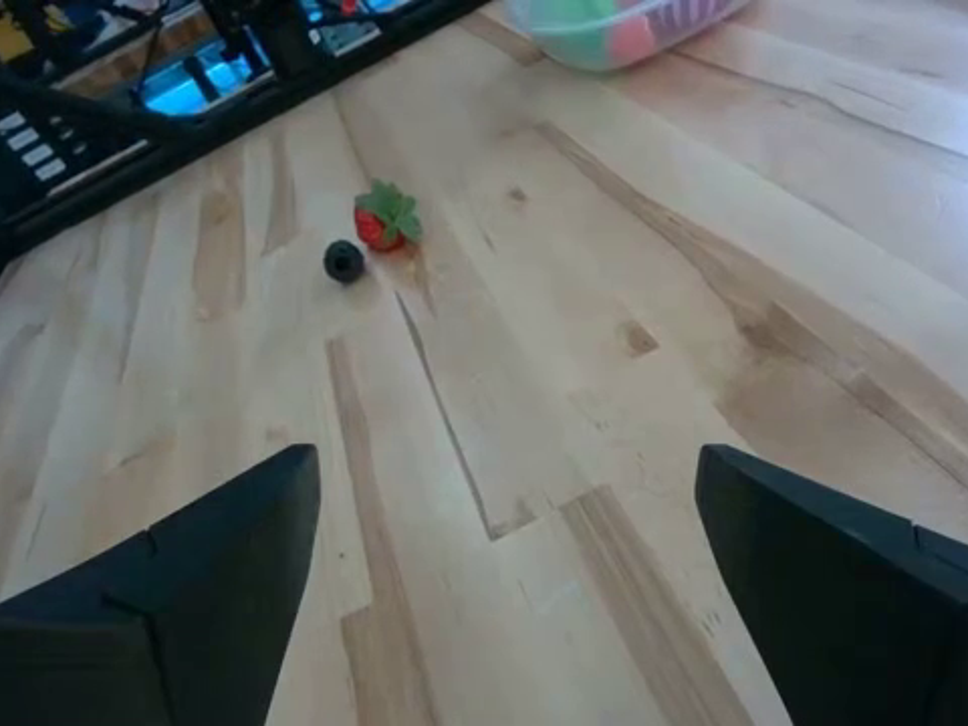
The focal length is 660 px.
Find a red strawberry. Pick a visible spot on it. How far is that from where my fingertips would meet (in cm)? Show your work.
Where the fingertips would meet: at (529, 477), depth ≈ 10.9 cm
Red strawberry: at (390, 228), depth ≈ 37.4 cm
Ahead = object depth − fingertip depth = 37.4 − 10.9 = 26.5 cm
Right of the fingertips ≈ -5.4 cm
Down from the fingertips ≈ -9.6 cm
Distance = √(ahead² + right² + down²) = √(26.5² + (-5.4)² + (-9.6)²) = 28.7 cm
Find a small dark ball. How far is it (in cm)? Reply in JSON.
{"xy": [343, 259], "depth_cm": 37.4}
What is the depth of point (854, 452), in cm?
19.5
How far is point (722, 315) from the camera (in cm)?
25.2
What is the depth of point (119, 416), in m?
0.370
